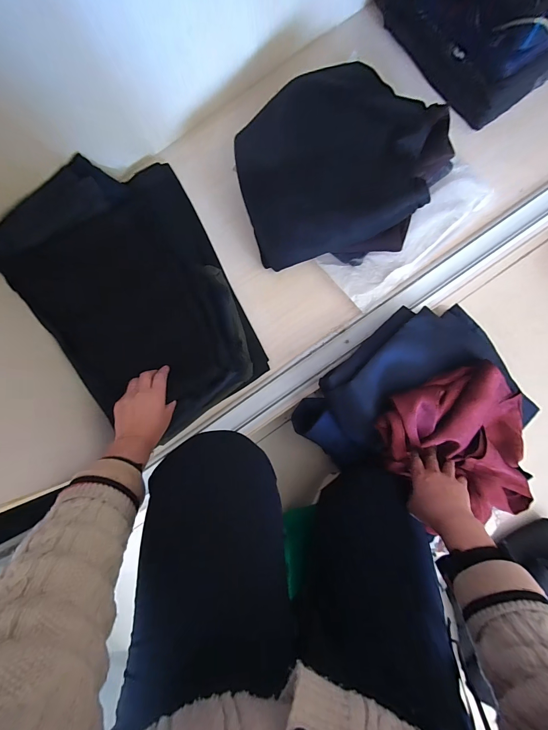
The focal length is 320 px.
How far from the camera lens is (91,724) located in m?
0.209

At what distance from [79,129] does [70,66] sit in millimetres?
84

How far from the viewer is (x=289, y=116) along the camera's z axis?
20.46 inches

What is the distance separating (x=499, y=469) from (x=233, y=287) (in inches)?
22.65

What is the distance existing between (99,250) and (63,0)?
1.016ft

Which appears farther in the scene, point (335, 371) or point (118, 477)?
point (335, 371)

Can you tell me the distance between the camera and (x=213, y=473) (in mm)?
408

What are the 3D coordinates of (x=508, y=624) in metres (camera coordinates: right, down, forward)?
(0.239, 0.264, 0.323)

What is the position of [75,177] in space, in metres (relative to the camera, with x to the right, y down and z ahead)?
(-0.351, -0.331, 0.561)

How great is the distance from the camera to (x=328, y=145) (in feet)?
1.657

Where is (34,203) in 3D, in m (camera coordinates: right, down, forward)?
(-0.404, -0.271, 0.535)

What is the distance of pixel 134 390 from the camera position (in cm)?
50.8

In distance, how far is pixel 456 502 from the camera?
461 millimetres

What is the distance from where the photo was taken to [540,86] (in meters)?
0.611

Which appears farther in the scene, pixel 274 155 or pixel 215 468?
pixel 274 155

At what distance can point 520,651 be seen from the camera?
303 mm

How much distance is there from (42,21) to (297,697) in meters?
0.787

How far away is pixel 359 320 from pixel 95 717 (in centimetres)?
57.2

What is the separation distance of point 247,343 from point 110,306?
246 mm

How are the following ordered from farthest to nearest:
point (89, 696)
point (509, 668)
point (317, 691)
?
point (509, 668), point (317, 691), point (89, 696)

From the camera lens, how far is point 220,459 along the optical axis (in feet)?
1.355

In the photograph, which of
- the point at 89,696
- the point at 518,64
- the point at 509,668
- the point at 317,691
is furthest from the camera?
the point at 518,64

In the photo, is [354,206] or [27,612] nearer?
[27,612]
